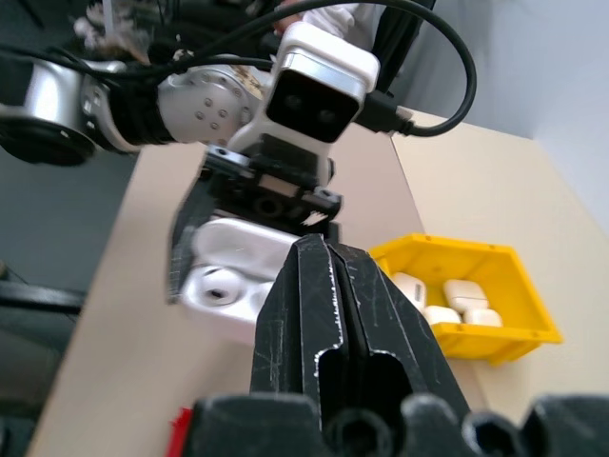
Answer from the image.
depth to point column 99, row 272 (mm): 360
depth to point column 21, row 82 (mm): 261
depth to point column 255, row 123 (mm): 197
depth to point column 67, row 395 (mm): 286
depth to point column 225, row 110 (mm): 265
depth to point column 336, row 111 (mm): 174
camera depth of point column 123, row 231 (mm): 398
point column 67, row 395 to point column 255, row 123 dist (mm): 257
